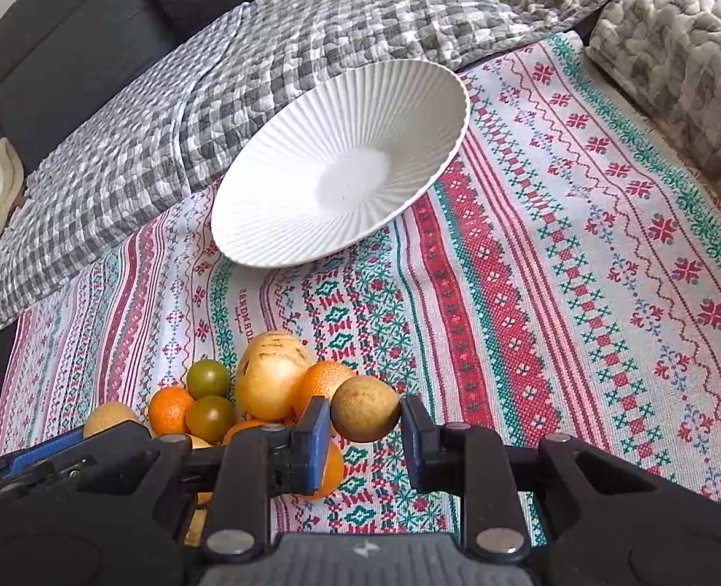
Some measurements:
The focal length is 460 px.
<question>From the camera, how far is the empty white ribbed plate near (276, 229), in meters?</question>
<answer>0.323 meters</answer>
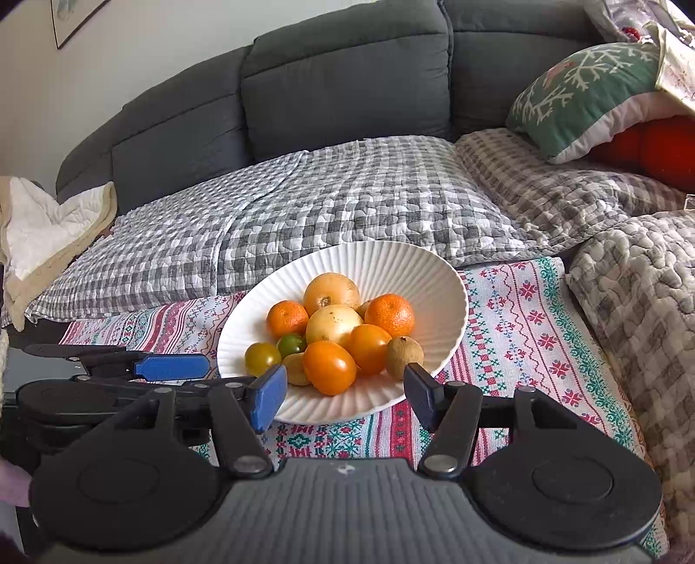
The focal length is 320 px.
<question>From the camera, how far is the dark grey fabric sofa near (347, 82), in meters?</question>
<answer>0.657 meters</answer>
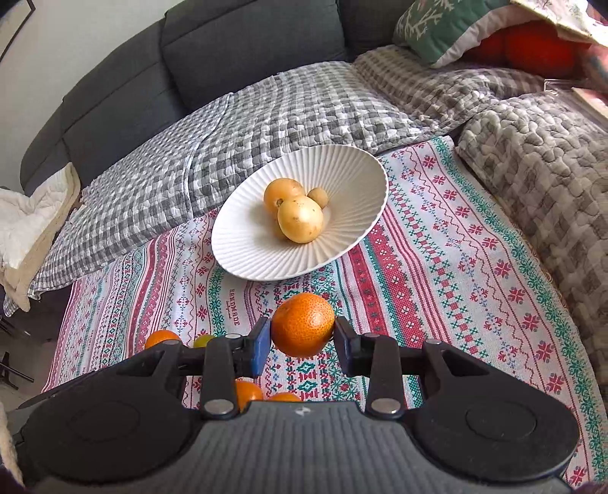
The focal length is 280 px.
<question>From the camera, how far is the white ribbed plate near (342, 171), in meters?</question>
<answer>0.331 meters</answer>
